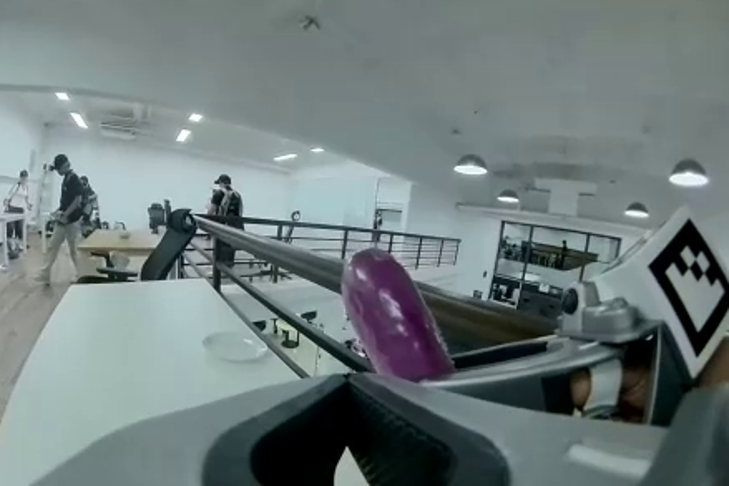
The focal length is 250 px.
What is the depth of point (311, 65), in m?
2.885
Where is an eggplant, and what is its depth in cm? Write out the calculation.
Location: (396, 314)
Endpoints: (357, 336), (424, 303)
Size in the image = sqrt((424 - 357)^2 + (336 - 303)^2) = 75 px
Actual size: about 4.7 cm
Distance = focal length * actual size / size in the image = 250 * 4.7 / 75 = 15.7 cm
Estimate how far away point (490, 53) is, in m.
2.379
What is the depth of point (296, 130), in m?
3.235
